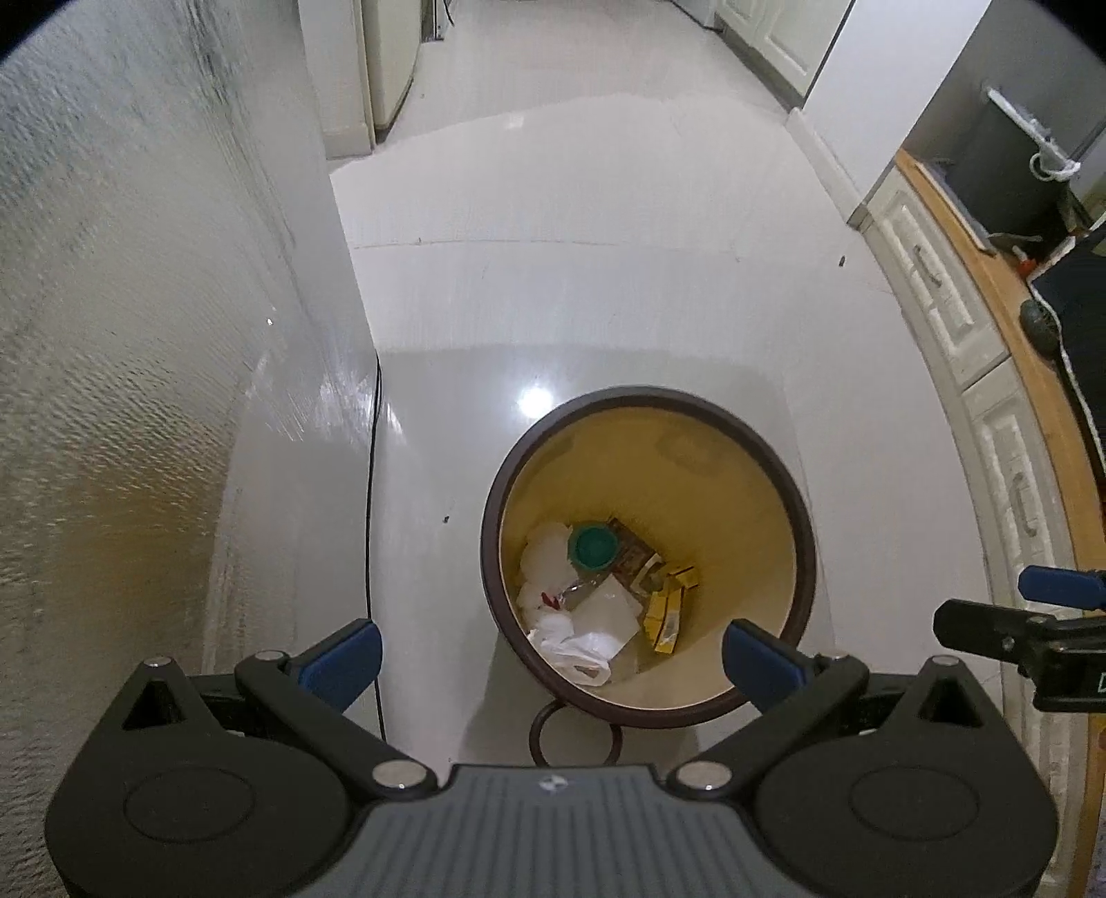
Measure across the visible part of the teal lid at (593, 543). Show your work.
Real size ~ 5.5 cm
Opposite edges: (593, 523), (593, 571)
Size in pixels = 571 - 523 = 48 px
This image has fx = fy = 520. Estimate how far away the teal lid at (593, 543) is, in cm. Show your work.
Distance = focal length * real size / size in pixels = 520 * 5.5 / 48 = 59.6 cm
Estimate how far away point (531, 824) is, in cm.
5.1
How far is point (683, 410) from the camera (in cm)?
39.6
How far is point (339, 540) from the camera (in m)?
0.45
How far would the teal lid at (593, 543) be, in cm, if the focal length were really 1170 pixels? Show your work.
Distance = focal length * real size / size in pixels = 1170 * 5.5 / 48 = 134.1 cm
